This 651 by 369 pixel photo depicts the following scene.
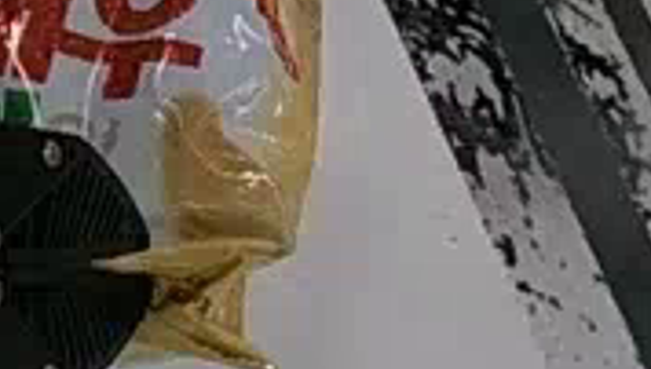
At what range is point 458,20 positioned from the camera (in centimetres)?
206.9

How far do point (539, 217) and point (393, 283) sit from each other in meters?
1.531

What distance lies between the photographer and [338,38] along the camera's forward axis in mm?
498

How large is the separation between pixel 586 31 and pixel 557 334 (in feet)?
3.812

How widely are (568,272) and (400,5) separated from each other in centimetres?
75.5

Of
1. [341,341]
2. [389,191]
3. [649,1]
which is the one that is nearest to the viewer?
[341,341]

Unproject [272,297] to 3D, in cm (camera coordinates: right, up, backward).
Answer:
(-2.5, -5.5, -38.0)

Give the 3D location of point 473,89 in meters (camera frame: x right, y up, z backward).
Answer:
(0.368, 0.232, -1.963)

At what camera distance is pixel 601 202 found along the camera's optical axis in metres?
2.085

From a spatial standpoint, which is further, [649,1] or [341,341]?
[649,1]

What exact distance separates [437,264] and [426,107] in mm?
114

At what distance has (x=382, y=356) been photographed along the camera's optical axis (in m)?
0.399

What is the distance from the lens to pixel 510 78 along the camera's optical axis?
2090mm

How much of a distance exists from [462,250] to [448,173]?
5.3 centimetres

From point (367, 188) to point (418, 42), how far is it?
1511mm

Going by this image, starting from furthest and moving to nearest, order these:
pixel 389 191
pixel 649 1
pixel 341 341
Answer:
1. pixel 649 1
2. pixel 389 191
3. pixel 341 341

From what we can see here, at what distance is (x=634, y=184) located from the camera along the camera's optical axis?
2.239 metres

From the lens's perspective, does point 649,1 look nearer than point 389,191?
No

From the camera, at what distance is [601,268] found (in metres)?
1.942

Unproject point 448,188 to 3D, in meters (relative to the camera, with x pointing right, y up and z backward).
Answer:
(0.077, -0.003, -0.494)

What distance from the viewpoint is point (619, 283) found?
196.7 centimetres

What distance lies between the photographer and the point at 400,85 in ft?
1.683

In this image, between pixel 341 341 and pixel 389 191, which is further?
pixel 389 191
